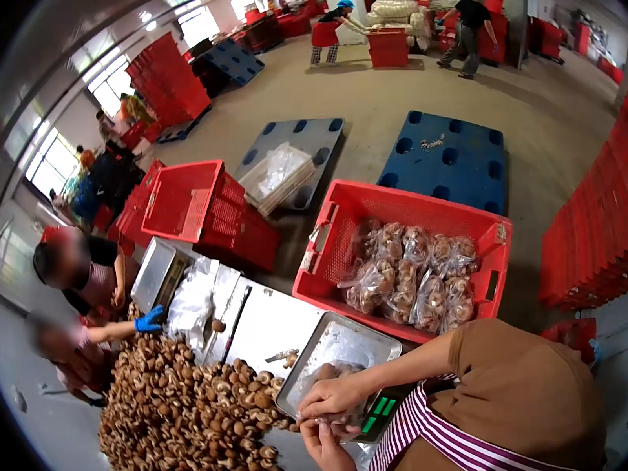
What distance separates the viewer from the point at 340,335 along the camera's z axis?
60.6 centimetres

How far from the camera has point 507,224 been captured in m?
0.55

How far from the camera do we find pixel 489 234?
636mm

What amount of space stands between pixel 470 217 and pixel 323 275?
54.1cm

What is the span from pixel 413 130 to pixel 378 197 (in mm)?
1565

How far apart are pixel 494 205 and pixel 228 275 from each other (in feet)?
5.79

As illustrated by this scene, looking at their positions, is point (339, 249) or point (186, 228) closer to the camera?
point (339, 249)

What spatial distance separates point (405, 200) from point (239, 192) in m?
0.94

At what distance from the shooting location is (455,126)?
5.873 feet

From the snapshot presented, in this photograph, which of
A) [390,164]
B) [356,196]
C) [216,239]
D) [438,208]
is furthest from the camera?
[390,164]

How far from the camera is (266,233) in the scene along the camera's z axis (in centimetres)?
180.3

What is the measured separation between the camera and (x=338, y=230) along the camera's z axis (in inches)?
32.90

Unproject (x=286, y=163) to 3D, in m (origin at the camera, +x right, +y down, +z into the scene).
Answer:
(-0.242, -0.613, 1.997)

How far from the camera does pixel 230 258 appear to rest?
1.36 meters

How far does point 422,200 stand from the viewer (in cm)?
71.1

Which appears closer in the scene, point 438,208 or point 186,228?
point 438,208

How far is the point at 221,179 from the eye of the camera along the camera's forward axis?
1114mm

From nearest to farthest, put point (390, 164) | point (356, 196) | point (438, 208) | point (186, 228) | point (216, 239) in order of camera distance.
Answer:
point (438, 208), point (356, 196), point (216, 239), point (186, 228), point (390, 164)

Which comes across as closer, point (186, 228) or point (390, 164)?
point (186, 228)

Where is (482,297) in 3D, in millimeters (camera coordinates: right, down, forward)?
(499, 187, 572)

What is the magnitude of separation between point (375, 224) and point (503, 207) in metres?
1.27

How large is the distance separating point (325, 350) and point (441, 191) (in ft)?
4.85

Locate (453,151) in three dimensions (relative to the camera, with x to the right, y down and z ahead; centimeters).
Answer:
(118.2, -72.6, 172.3)
